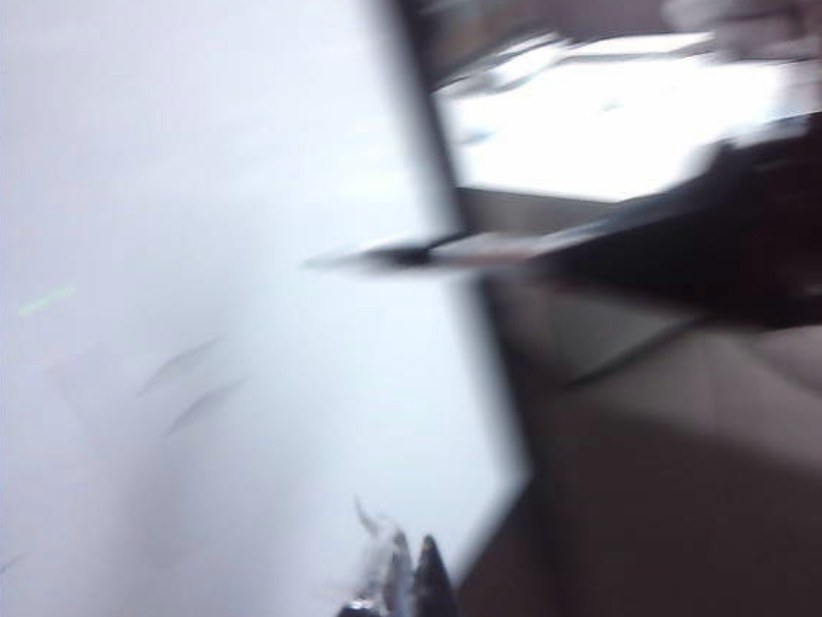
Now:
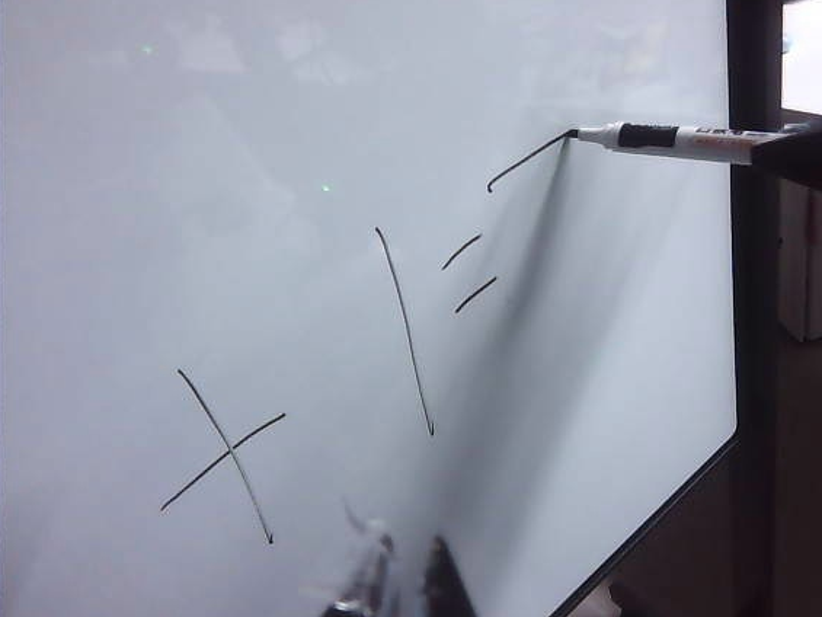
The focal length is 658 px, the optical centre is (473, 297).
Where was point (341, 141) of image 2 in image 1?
[21, 273]
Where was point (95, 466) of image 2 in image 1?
out of view
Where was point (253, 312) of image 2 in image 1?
out of view
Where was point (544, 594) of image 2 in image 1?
out of view
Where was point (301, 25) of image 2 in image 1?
out of view
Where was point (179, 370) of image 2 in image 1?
out of view
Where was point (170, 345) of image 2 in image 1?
out of view
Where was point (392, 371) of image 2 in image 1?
[120, 502]
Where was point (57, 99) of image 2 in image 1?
out of view
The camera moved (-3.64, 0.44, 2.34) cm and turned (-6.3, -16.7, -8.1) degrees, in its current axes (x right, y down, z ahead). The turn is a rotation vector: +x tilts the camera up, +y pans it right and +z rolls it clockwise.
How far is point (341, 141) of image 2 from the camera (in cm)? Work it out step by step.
In image 1: (21, 273)
Lens distortion: small
With the camera's turn undone = (21, 273) rotated by (6.3, 16.7, 8.1) degrees = (269, 164)
Disparity in x = 269 − 341 = -72 px
Pixels from centre = 269 − 473 = -204 px
Depth = (focal length × move right − pixels from centre × move ahead) / disparity = (658 × (-3.64) − (-204) × 2.34) / (-72) = (-2395.12 − (-477.36)) / (-72) = -1917.76 / (-72) = 26.6 cm
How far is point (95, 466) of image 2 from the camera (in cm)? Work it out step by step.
In image 1: out of view, so can't triangulate
Estimated depth ≈ 25.4 cm
